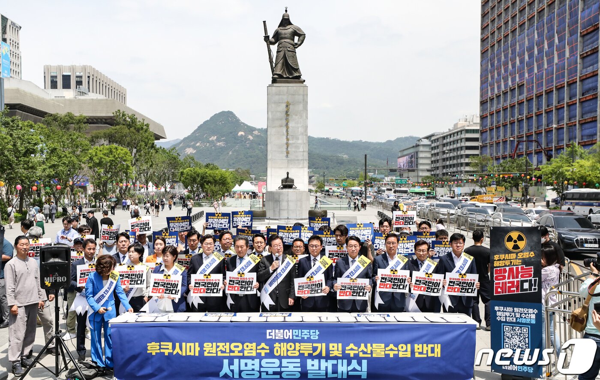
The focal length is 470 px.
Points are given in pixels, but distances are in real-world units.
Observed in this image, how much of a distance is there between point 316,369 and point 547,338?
3.43 m

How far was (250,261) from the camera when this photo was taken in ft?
25.2

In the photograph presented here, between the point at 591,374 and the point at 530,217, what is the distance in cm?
2371

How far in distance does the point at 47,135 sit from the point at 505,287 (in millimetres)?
49303

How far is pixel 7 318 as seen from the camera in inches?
360

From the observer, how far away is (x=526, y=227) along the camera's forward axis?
6.31m

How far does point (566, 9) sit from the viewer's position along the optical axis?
71.6m

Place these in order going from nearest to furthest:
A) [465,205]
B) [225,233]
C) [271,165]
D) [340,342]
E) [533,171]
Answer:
1. [340,342]
2. [225,233]
3. [271,165]
4. [465,205]
5. [533,171]

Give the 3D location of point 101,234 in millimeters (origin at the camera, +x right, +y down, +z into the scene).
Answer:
(-4962, 1110, 11672)

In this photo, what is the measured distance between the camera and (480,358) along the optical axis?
655cm

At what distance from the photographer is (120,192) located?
5862cm

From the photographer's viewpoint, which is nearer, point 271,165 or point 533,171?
point 271,165

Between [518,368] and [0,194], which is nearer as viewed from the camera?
[518,368]

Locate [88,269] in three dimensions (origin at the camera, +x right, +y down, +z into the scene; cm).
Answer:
(-366, 138, 805)

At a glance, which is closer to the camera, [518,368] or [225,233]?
[518,368]

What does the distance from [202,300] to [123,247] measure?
206cm

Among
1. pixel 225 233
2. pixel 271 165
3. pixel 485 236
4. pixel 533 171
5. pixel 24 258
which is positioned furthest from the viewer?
pixel 533 171

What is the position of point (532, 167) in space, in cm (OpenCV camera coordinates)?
(3768, -364, 7544)

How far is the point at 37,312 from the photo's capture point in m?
7.50

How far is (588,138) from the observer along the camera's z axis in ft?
223

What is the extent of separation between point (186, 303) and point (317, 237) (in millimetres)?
2456

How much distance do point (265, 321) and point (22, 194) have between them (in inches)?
1513

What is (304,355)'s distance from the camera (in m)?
6.01
